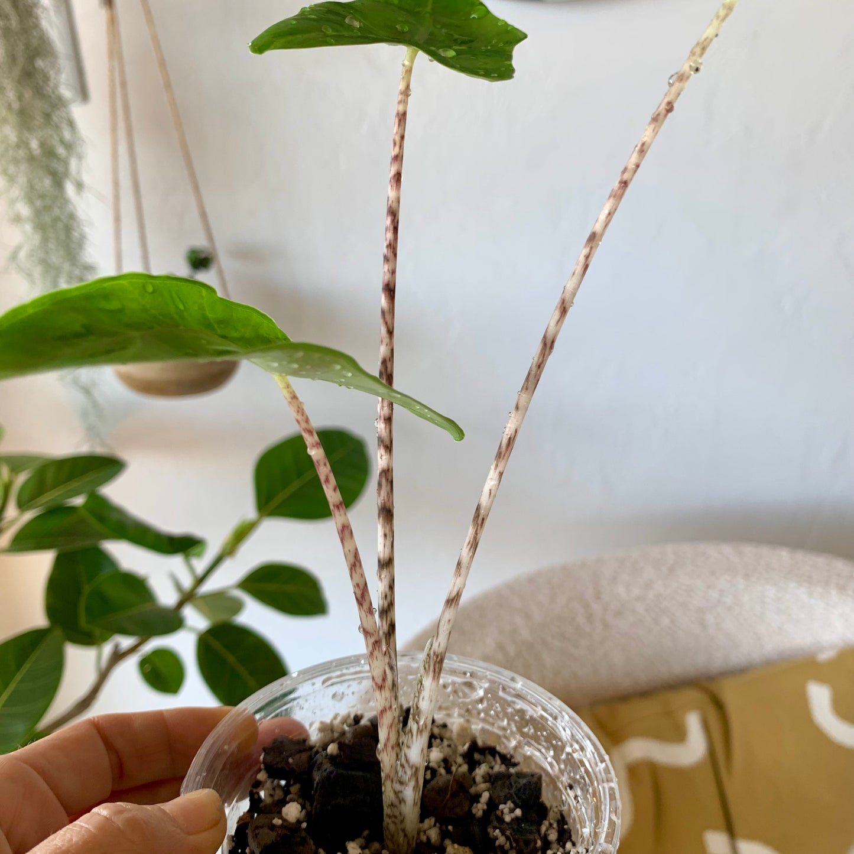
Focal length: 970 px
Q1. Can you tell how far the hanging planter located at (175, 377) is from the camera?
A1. 122 centimetres or so.

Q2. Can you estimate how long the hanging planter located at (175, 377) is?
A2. Roughly 15 centimetres.

